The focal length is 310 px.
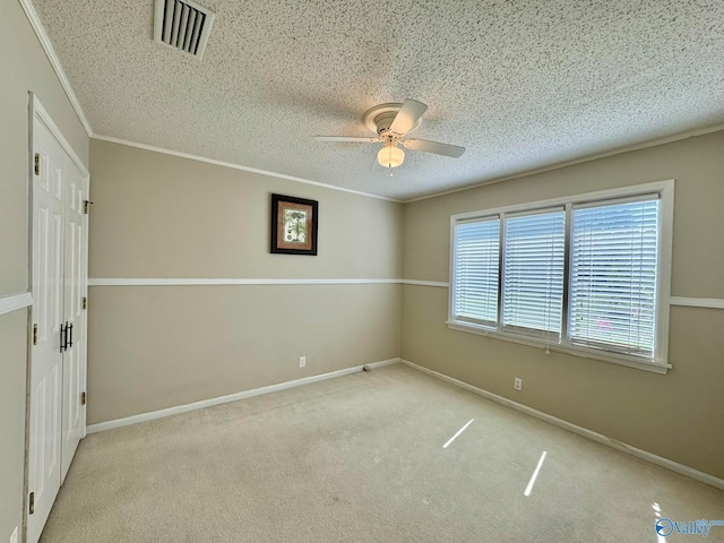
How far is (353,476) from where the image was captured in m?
2.13

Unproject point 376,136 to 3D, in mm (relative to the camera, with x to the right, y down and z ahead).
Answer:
(109, -1042, 2377)

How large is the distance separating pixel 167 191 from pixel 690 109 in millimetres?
4001

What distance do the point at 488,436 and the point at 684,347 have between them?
5.28 feet

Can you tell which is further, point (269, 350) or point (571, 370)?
point (269, 350)

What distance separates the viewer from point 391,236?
4.63m

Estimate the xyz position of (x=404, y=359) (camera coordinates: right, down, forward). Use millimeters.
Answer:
(646, 1334, 4691)

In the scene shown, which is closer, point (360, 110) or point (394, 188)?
point (360, 110)

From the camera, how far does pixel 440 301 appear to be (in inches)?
164

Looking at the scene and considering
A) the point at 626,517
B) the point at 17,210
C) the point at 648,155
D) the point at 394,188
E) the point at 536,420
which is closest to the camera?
the point at 17,210

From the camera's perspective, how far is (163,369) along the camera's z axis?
113 inches

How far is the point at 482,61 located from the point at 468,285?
2.70 m

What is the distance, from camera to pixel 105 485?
6.48 ft

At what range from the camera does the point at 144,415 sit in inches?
109

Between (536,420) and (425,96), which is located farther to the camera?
(536,420)

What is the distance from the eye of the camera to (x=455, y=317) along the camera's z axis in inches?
157

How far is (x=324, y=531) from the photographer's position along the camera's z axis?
1683 mm

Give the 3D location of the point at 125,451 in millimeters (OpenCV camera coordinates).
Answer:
(-1788, 1361, 2326)

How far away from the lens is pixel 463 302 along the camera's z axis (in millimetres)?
3900

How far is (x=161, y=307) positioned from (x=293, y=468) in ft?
6.15

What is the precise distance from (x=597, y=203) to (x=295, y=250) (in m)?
3.04

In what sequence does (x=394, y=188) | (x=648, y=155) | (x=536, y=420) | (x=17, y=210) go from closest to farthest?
(x=17, y=210)
(x=648, y=155)
(x=536, y=420)
(x=394, y=188)

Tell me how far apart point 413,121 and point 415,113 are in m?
0.08
